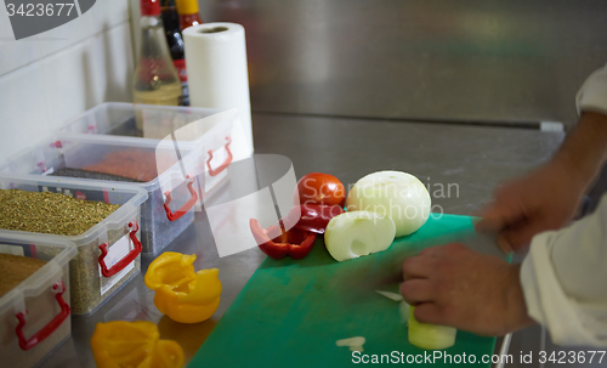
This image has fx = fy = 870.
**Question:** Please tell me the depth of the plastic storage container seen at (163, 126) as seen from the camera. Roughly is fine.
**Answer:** 1258 millimeters

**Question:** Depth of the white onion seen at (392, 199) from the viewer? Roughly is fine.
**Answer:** 1075 millimeters

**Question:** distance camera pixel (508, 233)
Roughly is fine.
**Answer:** 1008 millimeters

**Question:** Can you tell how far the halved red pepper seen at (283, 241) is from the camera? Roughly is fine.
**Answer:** 1062 millimeters

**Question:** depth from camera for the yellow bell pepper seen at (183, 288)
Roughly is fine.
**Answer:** 955 millimeters

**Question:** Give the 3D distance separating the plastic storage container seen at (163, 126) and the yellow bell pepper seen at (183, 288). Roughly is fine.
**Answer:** 369 millimeters

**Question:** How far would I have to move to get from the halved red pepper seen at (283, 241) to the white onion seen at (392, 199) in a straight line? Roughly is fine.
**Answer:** 145 millimeters

